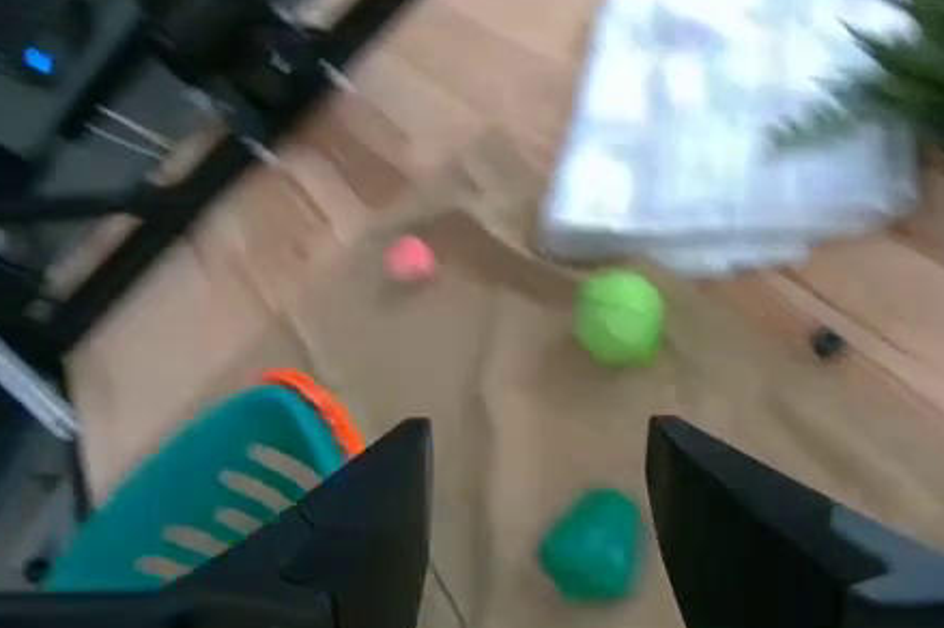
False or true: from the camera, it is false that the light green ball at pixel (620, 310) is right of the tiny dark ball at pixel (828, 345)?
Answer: True.
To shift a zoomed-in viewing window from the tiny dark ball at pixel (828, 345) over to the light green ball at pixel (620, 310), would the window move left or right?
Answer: Left.
